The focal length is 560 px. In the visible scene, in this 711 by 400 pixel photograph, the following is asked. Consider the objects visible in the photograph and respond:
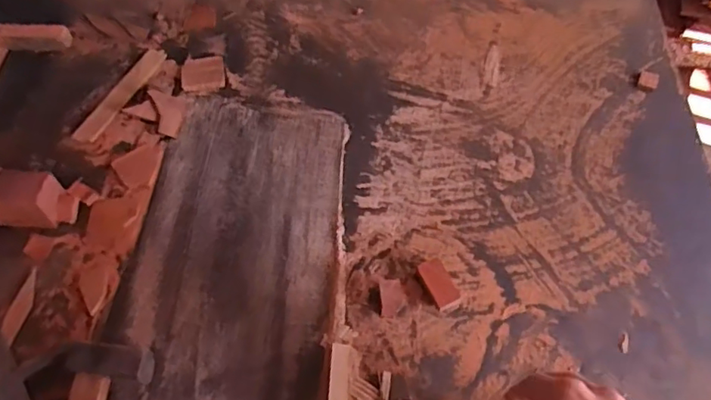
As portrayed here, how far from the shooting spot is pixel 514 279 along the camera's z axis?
61.4 cm

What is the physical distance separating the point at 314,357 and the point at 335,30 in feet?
1.545

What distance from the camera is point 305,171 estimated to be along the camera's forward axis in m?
0.688

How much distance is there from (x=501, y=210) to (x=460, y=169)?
73 millimetres

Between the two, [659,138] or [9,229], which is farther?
[659,138]

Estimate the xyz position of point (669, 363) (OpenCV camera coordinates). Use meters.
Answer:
(0.317, 0.165, 0.569)

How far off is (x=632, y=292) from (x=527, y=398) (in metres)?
0.253

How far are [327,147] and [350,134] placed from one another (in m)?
0.036

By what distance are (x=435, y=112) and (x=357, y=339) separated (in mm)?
319

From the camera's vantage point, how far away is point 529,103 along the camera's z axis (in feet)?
2.439

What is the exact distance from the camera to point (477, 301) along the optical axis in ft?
1.969

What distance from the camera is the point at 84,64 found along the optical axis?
77.6cm

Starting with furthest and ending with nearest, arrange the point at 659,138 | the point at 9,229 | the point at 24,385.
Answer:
the point at 659,138 > the point at 9,229 > the point at 24,385

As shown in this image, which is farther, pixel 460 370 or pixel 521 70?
pixel 521 70

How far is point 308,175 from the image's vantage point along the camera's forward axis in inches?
26.94

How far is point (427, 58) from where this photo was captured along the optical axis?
78.5 cm

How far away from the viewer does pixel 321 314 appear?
23.24 inches

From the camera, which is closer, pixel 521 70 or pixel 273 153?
pixel 273 153

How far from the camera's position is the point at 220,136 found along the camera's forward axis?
71.4cm

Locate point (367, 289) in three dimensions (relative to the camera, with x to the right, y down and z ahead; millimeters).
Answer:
(13, 96, 606)

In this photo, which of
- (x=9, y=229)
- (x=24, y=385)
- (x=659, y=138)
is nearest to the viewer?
(x=24, y=385)

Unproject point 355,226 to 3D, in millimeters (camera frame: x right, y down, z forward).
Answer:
(0, 31, 648)

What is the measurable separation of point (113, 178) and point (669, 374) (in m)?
0.644
